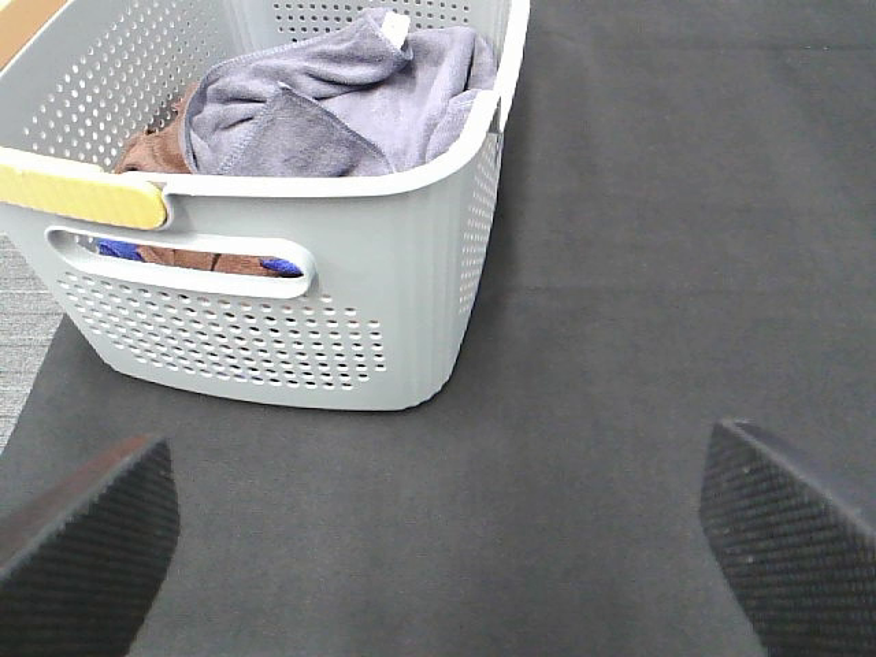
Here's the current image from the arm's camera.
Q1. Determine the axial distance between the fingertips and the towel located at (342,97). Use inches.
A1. 16.7 inches

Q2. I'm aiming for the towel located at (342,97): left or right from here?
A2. Left

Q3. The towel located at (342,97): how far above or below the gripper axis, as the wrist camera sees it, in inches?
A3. 1.3 inches up

